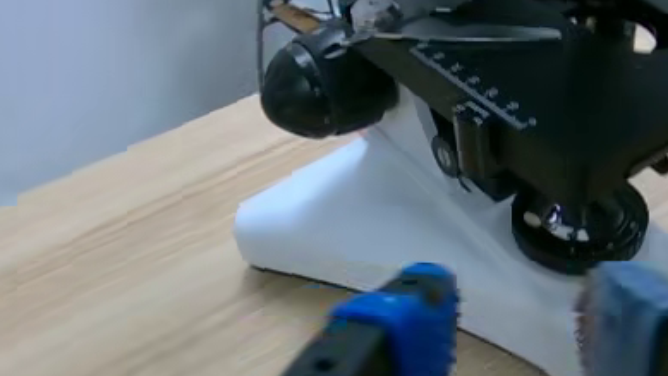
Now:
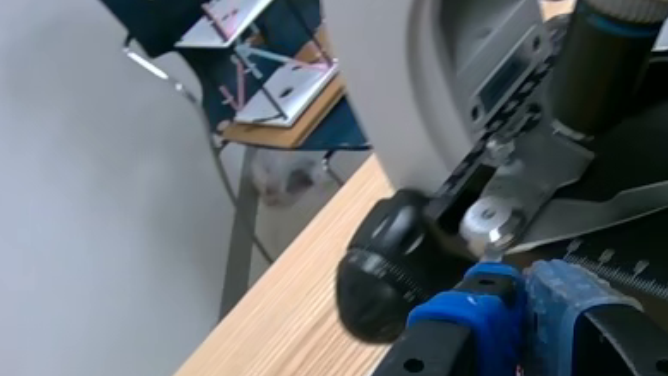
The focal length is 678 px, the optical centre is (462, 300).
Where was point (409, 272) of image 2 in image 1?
[325, 74]
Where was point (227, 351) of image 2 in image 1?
[180, 146]
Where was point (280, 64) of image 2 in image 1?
out of view
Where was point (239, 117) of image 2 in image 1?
[293, 1]
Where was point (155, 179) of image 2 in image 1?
[196, 28]
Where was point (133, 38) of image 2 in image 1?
out of view
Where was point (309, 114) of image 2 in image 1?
hidden
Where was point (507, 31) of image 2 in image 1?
out of view
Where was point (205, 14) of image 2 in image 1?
out of view
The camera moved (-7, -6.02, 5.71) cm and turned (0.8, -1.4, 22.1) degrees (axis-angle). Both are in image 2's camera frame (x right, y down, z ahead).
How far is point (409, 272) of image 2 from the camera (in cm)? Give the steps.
Same point in image 1: (325, 74)
Lens distortion: small
Corrected for the turn = (325, 74) rotated by (-0.8, 1.4, -22.1) degrees = (270, 150)
Disparity in x = 270 − 409 = -139 px
Pixels from centre = 270 − 462 = -192 px
Depth = (focal length × move right − pixels from centre × move ahead) / disparity = (678 × (-7) − (-192) × 5.71) / (-139) = (-4746 − (-1096.32)) / (-139) = -3649.68 / (-139) = 26.3 cm
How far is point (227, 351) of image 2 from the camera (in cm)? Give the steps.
Same point in image 1: (180, 146)
Lens distortion: small
Corrected for the turn = (180, 146) rotated by (-0.8, 1.4, -22.1) degrees = (165, 270)
Disparity in y = 270 − 351 = -81 px
Pixels from centre = 270 − 300 = -30 px
Depth = (focal length × move down − pixels from centre × move ahead) / disparity = (678 × (-6.02) − (-30) × 5.71) / (-81) = (-4081.56 − (-171.3)) / (-81) = -3910.26 / (-81) = 48.3 cm
